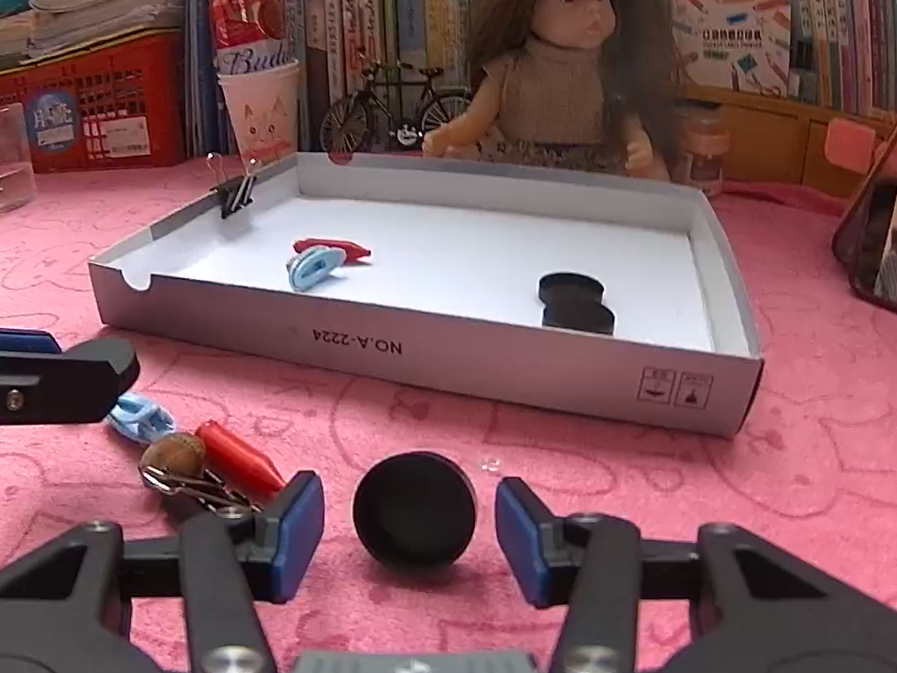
If a banner gradually covered the image from the top down, which of the black cup-shaped cap @ <415, 507> or the doll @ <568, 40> would be hidden first?

the doll

Is it wrong to say the black cup-shaped cap @ <415, 507> isn't to the left of the doll?

yes

Which of the black cup-shaped cap @ <415, 507> or the doll would come nearer the other if slid rightward in the camera's view?

the black cup-shaped cap

If the camera had to face the pink cloth @ <889, 452> squarely, which way would it rotate, left or right?

right

If a banner gradually covered the image from the top down, which of the doll or the black cup-shaped cap @ <415, 507> would be hidden first?

the doll

